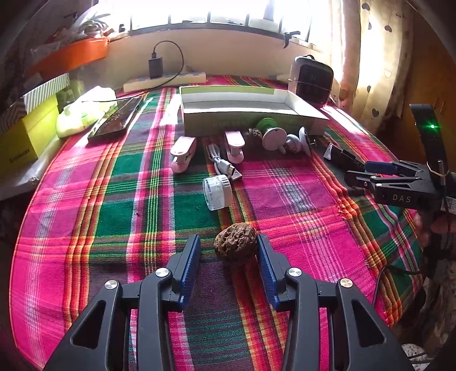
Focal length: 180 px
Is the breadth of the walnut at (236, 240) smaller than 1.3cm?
no
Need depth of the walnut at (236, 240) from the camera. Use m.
0.111m.
